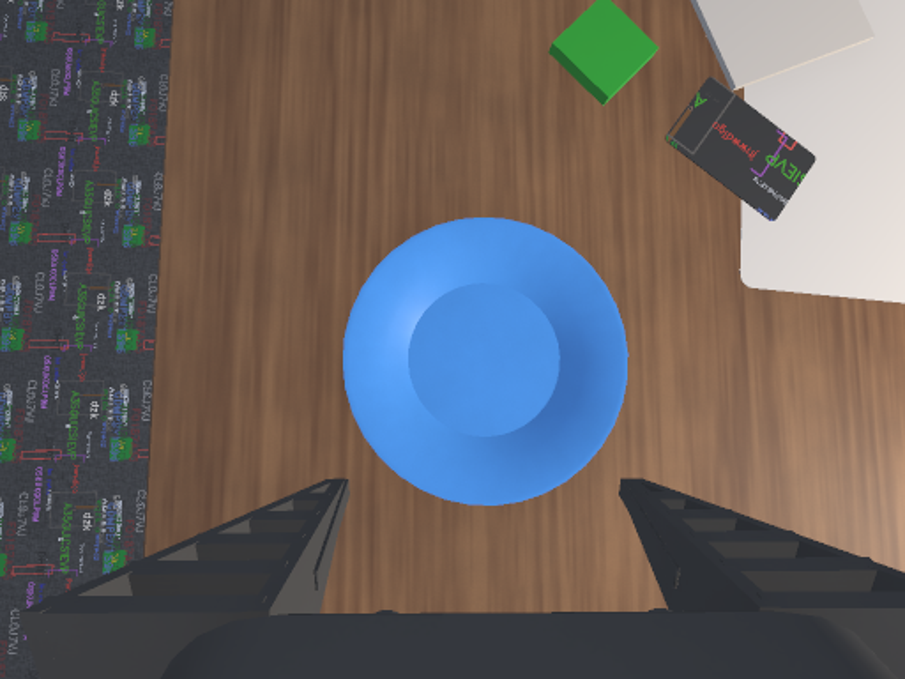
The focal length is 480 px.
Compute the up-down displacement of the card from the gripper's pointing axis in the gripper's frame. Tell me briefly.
The card is 9.4 cm up.
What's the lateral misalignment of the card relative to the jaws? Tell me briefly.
It's 17.6 cm to the right.
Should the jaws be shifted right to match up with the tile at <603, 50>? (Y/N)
Y.
